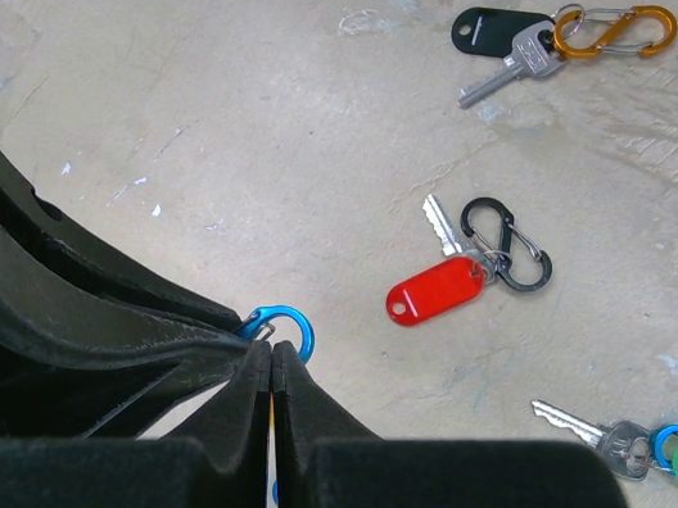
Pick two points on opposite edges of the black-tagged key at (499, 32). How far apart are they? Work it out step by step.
True size ≈ 2.3 cm
Opposite edges: (497, 56), (502, 9)
Size in pixels = sqrt((502 - 497)^2 + (56 - 9)^2) = 47 px
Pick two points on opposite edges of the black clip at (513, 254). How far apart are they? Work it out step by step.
True size ≈ 5.1 cm
Opposite edges: (468, 203), (541, 286)
Size in pixels = sqrt((541 - 468)^2 + (286 - 203)^2) = 111 px
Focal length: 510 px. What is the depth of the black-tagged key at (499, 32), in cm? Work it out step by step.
Distance from the camera = focal length * true size / size in pixels = 510 * 2.3 / 47 = 25.0 cm
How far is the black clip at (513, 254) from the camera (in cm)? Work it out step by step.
Distance from the camera = focal length * true size / size in pixels = 510 * 5.1 / 111 = 23.4 cm
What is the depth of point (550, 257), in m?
0.23
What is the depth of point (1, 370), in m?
0.08
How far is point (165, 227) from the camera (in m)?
0.29
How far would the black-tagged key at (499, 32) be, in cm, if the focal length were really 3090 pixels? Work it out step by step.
Distance from the camera = focal length * true size / size in pixels = 3090 * 2.3 / 47 = 151.2 cm
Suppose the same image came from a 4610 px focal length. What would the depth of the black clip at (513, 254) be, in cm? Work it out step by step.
Distance from the camera = focal length * true size / size in pixels = 4610 * 5.1 / 111 = 211.8 cm
